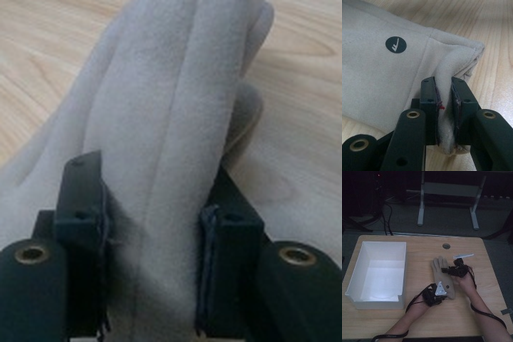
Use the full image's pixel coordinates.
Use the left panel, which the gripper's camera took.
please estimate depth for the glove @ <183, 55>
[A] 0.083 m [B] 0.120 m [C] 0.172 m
[A] 0.083 m
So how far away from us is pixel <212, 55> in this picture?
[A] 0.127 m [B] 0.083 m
[B] 0.083 m
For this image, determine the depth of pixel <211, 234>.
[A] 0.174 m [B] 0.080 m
[B] 0.080 m
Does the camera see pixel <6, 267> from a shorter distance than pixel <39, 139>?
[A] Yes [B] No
[A] Yes
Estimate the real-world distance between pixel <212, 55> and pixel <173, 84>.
0.009 m
